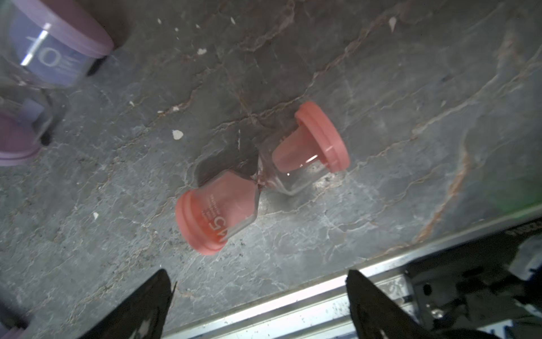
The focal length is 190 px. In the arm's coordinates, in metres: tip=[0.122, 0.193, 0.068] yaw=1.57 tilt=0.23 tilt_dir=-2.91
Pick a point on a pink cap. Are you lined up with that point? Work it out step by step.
Pink cap: at (311, 115)
Going straight down, the gripper lands at: (267, 217)
Error right in the image ~ 0.024 m
Error up in the image ~ 0.074 m
Image right, in the arm's axes = (cos(yaw), sin(yaw)) = (cos(1.57), sin(1.57)) = (0.001, 1.000)
Image up, in the arm's axes = (-sin(yaw), cos(yaw)) = (-1.000, 0.001)
Move = error right * image right + error up * image up = 0.024 * (0.001, 1.000) + 0.074 * (-1.000, 0.001) = (-0.074, 0.024) m
Target = tip + move = (0.122, 0.193) + (-0.074, 0.024) = (0.048, 0.217) m
Length of the move = sqrt((-0.074)**2 + 0.024**2) = 0.078 m
Lined up (within 0.02 m)? 0.078 >= 0.02, so no
